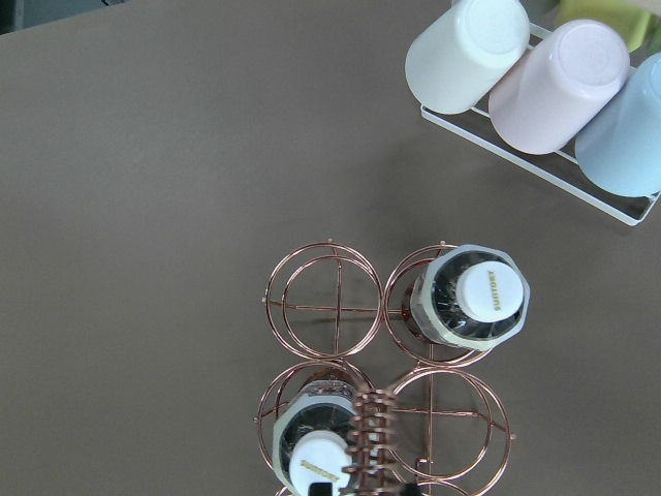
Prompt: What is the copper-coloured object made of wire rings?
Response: It is a wire rack for holding containers.

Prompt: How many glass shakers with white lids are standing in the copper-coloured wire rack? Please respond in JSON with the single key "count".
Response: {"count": 2}

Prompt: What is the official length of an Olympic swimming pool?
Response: 50 metres

Prompt: What depth would a depth sensor at the camera report for the coiled handle at pixel (372,433)? Use a full sentence.
Response: In camera coordinates, the coiled handle at pixel (372,433) has a depth of 25.2 cm.

Prompt: I'd like the distance from the camera to the spot at (256,50). Use a full sentence.
Response: Judging by eye, the spot at (256,50) is 56.7 cm from the camera.

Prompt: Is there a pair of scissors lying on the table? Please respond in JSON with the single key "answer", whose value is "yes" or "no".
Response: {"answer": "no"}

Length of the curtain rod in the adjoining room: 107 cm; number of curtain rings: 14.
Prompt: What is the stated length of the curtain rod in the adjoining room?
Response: 107 cm

